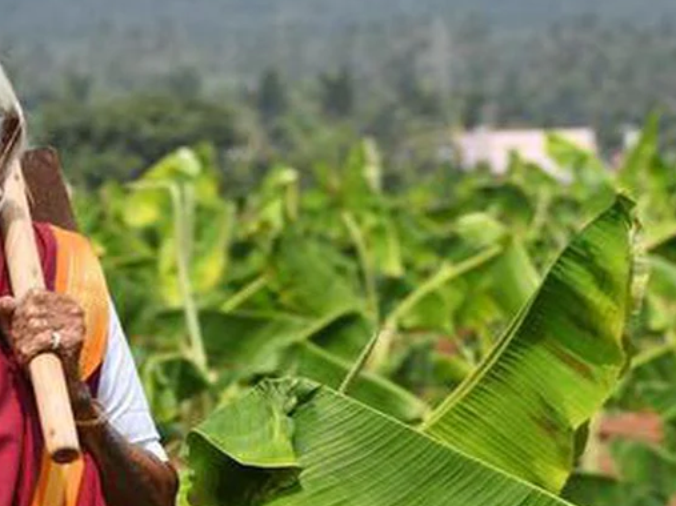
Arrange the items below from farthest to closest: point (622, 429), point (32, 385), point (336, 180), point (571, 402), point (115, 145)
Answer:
point (115, 145) → point (336, 180) → point (622, 429) → point (571, 402) → point (32, 385)

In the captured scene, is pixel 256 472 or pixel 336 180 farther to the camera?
pixel 336 180

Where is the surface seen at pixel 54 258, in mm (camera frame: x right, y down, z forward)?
(-353, 7, 3387)

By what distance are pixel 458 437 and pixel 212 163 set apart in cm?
1506

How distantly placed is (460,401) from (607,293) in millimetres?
322

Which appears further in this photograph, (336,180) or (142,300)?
(336,180)

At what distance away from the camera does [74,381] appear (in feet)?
10.6

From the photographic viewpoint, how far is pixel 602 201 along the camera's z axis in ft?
36.8

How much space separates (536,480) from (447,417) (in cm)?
20

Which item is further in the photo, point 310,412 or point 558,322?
point 558,322

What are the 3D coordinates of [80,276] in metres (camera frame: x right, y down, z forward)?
(-0.32, 0.03, 3.38)

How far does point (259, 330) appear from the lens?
831cm

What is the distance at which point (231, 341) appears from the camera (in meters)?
8.30

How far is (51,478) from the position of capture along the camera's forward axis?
10.8 feet

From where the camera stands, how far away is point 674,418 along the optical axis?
8.22 metres

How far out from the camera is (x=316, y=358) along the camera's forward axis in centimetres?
655

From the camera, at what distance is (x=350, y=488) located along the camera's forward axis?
3.78m

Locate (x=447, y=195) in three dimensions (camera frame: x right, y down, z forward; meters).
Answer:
(1.21, -0.64, 30.42)

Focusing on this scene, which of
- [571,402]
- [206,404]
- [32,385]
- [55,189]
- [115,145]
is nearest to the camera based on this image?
[32,385]

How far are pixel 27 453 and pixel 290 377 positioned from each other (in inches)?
22.7

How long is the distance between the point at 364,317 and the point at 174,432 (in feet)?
2.23

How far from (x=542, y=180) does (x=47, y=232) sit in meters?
16.8

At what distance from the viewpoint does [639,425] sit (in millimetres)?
15875
